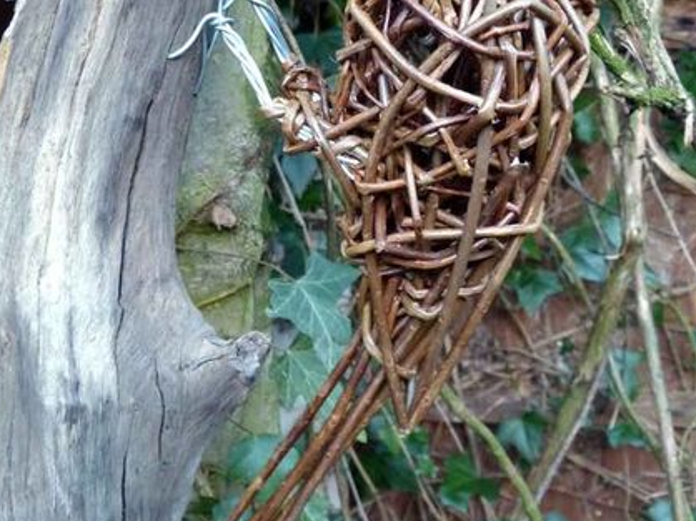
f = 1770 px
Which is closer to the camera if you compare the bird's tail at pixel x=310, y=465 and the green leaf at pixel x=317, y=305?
the bird's tail
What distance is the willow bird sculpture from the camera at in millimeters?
679 mm
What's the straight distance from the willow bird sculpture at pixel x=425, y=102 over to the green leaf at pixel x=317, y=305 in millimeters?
315 mm
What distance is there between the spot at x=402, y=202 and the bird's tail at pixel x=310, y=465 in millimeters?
155 mm
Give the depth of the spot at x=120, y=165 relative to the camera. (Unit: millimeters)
765 mm
